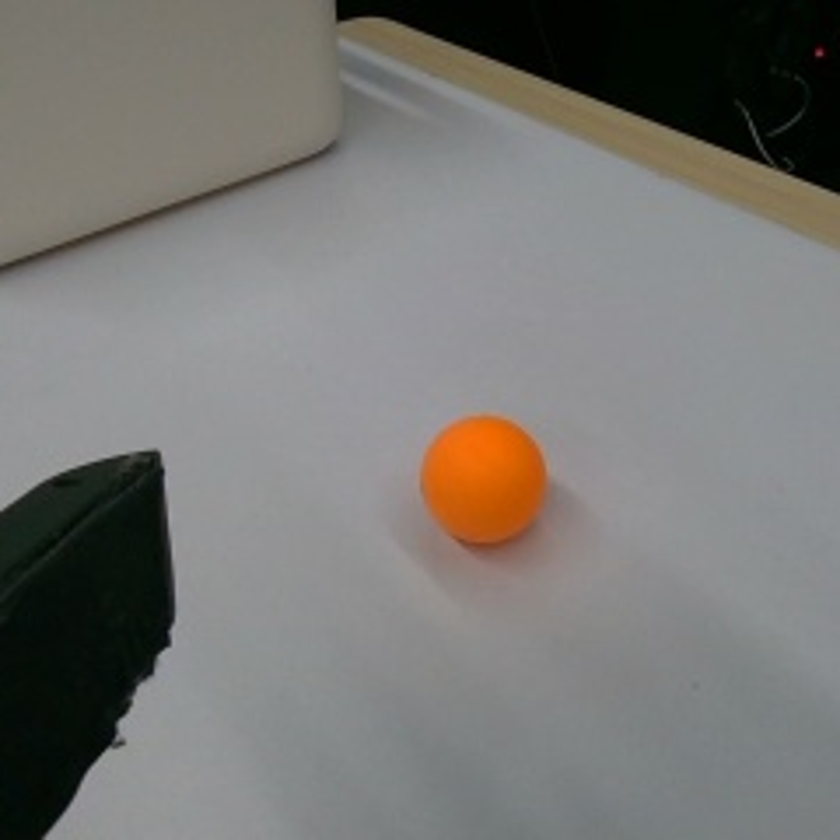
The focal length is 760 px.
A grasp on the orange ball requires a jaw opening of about 0.038 m.
